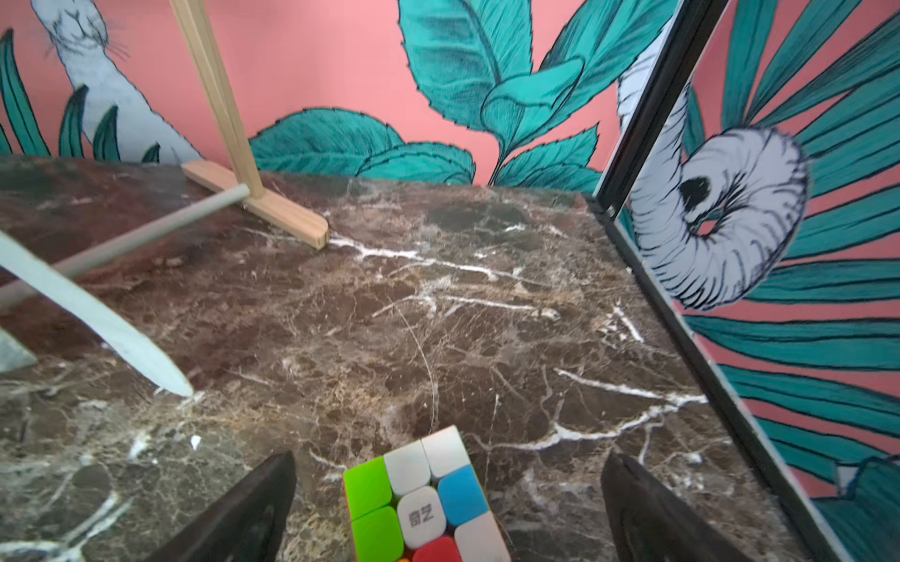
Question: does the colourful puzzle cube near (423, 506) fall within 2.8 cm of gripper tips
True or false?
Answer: false

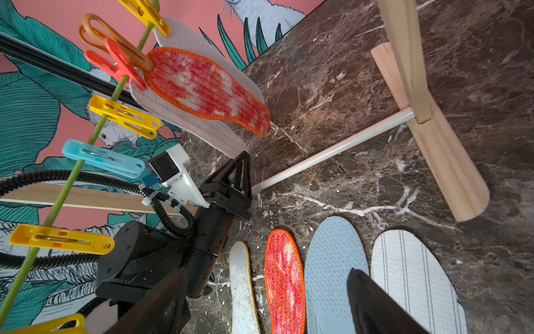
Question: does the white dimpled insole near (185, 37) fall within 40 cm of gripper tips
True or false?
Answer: true

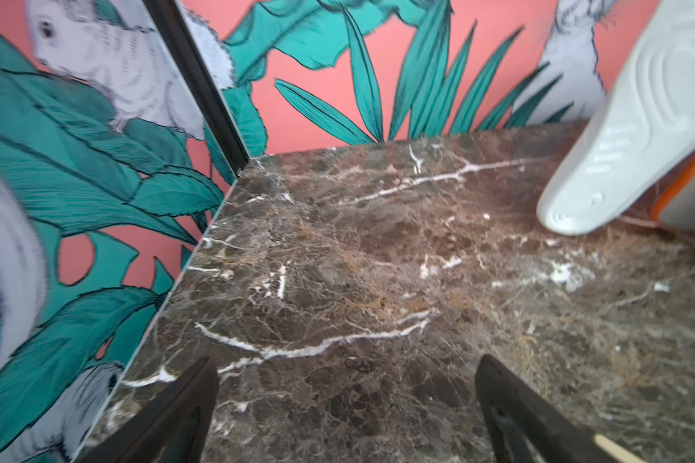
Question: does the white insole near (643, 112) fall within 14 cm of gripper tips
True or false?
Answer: false

